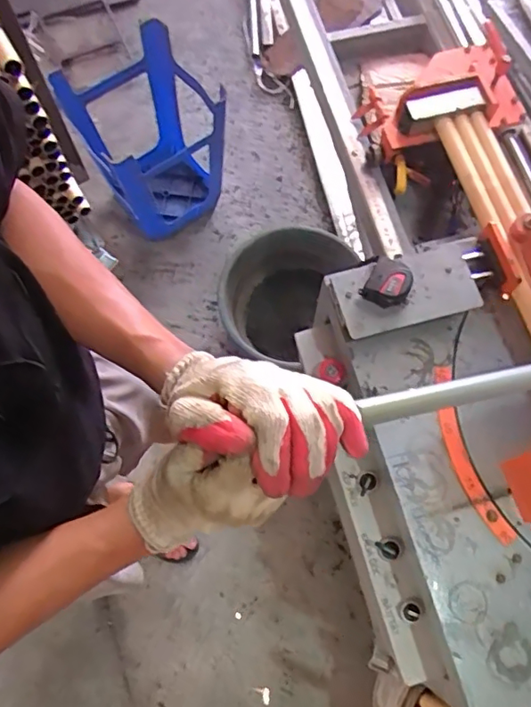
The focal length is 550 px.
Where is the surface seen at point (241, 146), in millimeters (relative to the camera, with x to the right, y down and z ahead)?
(-74, -649, 1738)

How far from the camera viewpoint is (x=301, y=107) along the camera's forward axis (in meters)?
1.752

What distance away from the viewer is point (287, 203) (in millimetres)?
1677

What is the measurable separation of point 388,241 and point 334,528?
0.771 m

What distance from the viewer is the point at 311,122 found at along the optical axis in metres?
1.745

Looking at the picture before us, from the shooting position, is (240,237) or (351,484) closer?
(351,484)

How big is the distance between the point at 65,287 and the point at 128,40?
5.589 ft

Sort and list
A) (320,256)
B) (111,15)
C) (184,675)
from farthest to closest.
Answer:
(111,15)
(320,256)
(184,675)

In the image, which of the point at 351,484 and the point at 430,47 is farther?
the point at 430,47

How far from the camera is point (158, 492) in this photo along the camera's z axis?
0.417 meters

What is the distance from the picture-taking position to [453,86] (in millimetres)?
888

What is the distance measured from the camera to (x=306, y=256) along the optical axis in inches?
59.02

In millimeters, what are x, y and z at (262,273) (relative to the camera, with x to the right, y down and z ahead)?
(-9, -224, 1560)

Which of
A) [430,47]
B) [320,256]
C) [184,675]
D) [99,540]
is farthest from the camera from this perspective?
[320,256]

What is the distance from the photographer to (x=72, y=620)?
1339 millimetres

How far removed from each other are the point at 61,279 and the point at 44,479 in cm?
15.4

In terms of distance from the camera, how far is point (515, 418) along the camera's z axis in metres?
0.766

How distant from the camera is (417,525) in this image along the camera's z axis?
736 millimetres

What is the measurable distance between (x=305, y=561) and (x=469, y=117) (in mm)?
1044

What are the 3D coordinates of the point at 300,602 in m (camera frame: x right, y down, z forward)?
(0.085, 0.603, 1.342)

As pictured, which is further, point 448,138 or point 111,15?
point 111,15

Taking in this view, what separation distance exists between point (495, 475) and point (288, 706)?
84.8 cm

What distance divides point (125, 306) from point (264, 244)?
3.716 ft
